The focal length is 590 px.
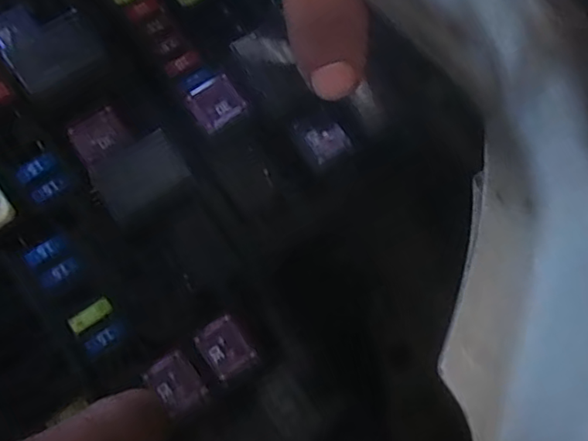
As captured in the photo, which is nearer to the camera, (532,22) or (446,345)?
(446,345)

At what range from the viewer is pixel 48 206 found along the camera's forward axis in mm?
161

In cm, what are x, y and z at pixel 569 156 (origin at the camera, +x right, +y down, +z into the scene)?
(6.8, -1.6, 14.6)

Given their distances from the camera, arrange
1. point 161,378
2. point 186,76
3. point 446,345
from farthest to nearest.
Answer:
point 186,76
point 161,378
point 446,345

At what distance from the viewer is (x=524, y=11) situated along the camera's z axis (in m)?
0.163

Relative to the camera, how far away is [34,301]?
0.156 meters

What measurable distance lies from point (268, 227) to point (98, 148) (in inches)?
2.08

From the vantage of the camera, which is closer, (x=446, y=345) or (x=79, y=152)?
(x=446, y=345)

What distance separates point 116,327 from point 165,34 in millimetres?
88

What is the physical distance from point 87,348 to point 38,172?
0.164 feet

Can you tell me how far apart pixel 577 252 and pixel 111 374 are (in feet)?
0.380

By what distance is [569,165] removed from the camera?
0.471ft

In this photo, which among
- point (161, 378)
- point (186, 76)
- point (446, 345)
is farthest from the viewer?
point (186, 76)

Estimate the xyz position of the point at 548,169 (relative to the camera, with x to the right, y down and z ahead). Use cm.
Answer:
(6.5, -1.3, 15.0)

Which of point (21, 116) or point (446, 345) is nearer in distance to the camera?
point (446, 345)

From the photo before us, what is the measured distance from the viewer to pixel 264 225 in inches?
6.86

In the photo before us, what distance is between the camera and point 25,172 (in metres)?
0.162

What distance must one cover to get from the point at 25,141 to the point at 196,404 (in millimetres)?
87

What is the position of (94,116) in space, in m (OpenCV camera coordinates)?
(-0.056, -0.029, 0.164)

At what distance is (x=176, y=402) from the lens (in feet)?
0.501

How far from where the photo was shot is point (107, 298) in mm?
159

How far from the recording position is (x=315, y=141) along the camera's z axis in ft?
0.539
